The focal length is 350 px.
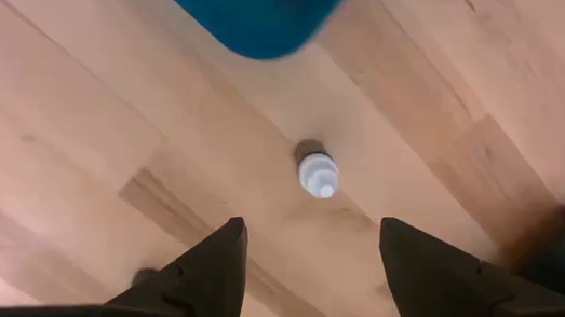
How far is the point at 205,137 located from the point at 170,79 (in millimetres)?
34

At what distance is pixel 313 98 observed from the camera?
18.0 centimetres

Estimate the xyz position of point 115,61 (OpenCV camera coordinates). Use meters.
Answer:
(-0.081, -0.046, 0.169)

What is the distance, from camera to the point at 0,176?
0.596ft

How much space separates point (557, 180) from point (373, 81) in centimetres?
12.9

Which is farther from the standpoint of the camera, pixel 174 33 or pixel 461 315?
pixel 174 33

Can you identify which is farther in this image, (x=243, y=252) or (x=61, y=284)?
(x=61, y=284)

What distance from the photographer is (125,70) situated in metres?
0.170

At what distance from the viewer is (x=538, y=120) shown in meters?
0.192

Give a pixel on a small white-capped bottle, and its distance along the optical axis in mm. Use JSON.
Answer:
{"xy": [317, 173], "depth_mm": 166}

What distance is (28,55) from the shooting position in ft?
0.542

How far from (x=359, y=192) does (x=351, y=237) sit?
3.0 cm

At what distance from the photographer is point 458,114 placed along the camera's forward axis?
0.188m

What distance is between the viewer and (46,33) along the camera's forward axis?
16.3 cm

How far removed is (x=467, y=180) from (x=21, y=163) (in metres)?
0.244

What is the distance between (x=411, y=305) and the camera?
0.085 meters

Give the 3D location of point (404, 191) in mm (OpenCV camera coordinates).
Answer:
(70, 19, 200)

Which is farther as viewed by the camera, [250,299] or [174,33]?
[250,299]
